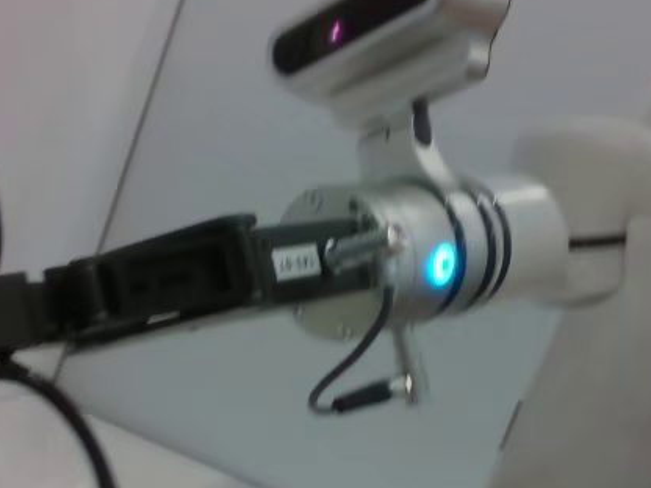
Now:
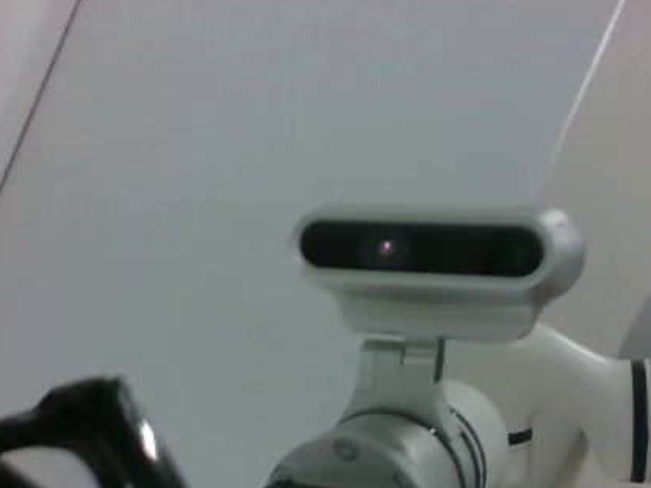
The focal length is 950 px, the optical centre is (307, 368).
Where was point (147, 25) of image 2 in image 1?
out of view
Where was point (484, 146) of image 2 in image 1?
[600, 31]
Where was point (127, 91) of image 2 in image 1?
[251, 12]
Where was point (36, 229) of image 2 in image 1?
[175, 150]
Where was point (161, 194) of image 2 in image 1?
[287, 108]
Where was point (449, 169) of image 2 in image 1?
[565, 58]
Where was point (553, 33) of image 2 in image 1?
out of view
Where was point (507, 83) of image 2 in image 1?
out of view
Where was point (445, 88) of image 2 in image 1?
out of view
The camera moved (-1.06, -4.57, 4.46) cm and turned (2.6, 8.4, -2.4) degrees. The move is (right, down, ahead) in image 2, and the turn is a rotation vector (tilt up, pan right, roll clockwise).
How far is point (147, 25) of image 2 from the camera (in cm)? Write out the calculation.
In image 1: out of view, so can't triangulate
Depth ≈ 73.6 cm
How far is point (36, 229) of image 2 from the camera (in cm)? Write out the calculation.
In image 1: (175, 150)
Lens distortion: small
Corrected for the turn = (175, 150) rotated by (-2.6, -8.4, 2.4) degrees = (40, 181)
Disparity in y = 181 - 229 = -48 px
Pixels from centre = 181 - 368 = -187 px
Depth = (focal length * move down - pixels from centre * move ahead) / disparity = (950 * (-4.57) - (-187) * 4.46) / (-48) = (-4341.5 - (-834.02)) / (-48) = -3507.48 / (-48) = 73.1 cm
